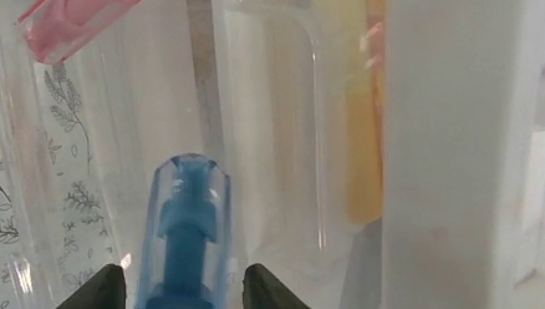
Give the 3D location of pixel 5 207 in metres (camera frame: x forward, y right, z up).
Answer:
(0.260, -0.138, -0.027)

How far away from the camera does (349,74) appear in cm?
15.3

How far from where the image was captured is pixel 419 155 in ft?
0.41

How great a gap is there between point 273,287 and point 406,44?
0.192 ft

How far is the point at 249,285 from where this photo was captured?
125mm

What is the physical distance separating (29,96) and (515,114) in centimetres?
22.6

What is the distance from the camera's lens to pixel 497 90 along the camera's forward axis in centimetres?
10.8

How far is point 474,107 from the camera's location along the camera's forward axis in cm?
11.2

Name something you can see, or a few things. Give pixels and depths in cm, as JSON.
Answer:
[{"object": "blue highlighter", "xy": [182, 277], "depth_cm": 13.3}]

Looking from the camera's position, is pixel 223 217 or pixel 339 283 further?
pixel 339 283

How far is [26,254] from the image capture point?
0.890 ft

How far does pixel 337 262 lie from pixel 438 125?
0.07 m

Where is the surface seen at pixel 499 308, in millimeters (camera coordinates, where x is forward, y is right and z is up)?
(119, 47, -33)

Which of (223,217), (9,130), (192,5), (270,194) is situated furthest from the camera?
(9,130)

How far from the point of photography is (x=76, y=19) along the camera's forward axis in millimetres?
184

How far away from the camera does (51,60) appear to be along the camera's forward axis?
0.594 ft

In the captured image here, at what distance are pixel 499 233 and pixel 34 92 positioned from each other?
0.741 feet

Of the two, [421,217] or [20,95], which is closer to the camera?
[421,217]
